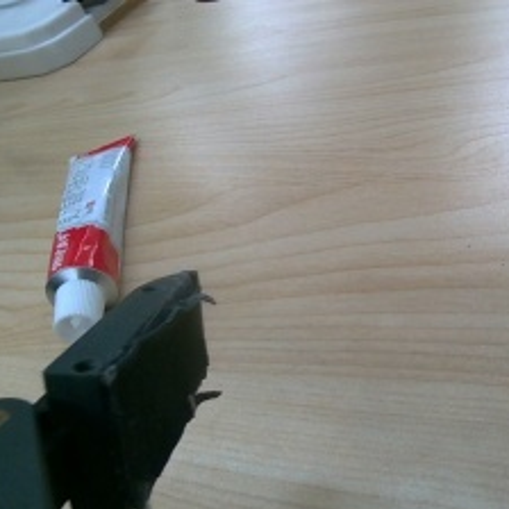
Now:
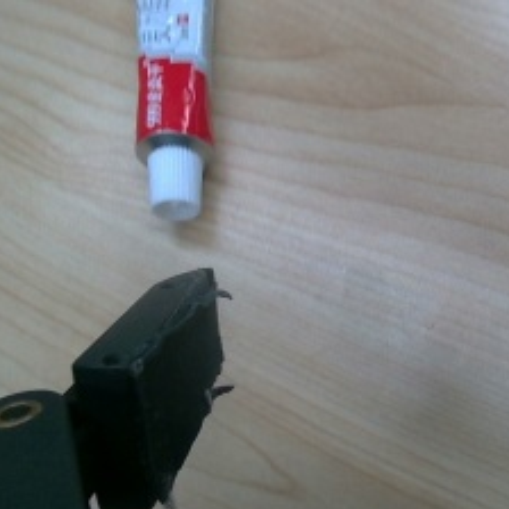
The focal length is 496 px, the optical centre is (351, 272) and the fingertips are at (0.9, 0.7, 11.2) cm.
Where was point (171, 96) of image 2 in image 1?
[73, 247]
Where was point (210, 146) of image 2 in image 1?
[112, 280]
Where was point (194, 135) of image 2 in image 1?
[90, 266]
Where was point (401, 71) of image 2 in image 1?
[272, 191]
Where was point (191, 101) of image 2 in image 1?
[91, 247]
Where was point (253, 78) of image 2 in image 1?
[156, 232]
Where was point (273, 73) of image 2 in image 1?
[172, 224]
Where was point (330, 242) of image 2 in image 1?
[224, 323]
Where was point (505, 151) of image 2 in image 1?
[367, 211]
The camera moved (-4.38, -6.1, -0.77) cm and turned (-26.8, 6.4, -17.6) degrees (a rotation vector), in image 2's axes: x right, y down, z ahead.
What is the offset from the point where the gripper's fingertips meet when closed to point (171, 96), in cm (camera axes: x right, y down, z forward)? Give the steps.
In image 1: (73, 247)
Lens distortion: small
Without the rotation = (73, 247) rotated by (26.8, -6.4, 17.6) degrees = (-5, -149)
Shift in y = -149 - 96 = -245 px
Pixels from centre = -149 - 272 = -421 px
Depth = (focal length * move down - pixels from centre * move ahead) / shift = (496 * (-6.1) - (-421) * (-0.77)) / (-245) = (-3025.6 - 324.17) / (-245) = -3349.77 / (-245) = 13.7 cm
Right of the camera = (x - centre x) * depth / focal length = (171 - 351) * 13.7 / 496 = -5.0 cm
Down from the camera = (y - centre y) * depth / focal length = (96 - 272) * 13.7 / 496 = -4.9 cm
Offset = (right, down, depth) - fingertips = (-5.0, -4.9, 13.7) - (0.9, 0.7, 11.2) = (-5.9, -5.6, 2.5) cm
Would the fingertips close on that exact spot? no
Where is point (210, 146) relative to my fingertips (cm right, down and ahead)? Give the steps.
In image 1: (112, 280)
Lens distortion: small
Without the rotation = (112, 280) rotated by (26.8, -6.4, 17.6) degrees = (46, -79)
Shift in y = -79 - 146 = -225 px
Pixels from centre = -79 - 272 = -351 px
Depth = (focal length * move down - pixels from centre * move ahead) / shift = (496 * (-6.1) - (-351) * (-0.77)) / (-225) = (-3025.6 - 270.27) / (-225) = -3295.87 / (-225) = 14.6 cm
Right of the camera = (x - centre x) * depth / focal length = (210 - 351) * 14.6 / 496 = -4.2 cm
Down from the camera = (y - centre y) * depth / focal length = (146 - 272) * 14.6 / 496 = -3.7 cm
Offset = (right, down, depth) - fingertips = (-4.2, -3.7, 14.6) - (0.9, 0.7, 11.2) = (-5.1, -4.4, 3.4) cm
Would the fingertips close on that exact spot? no
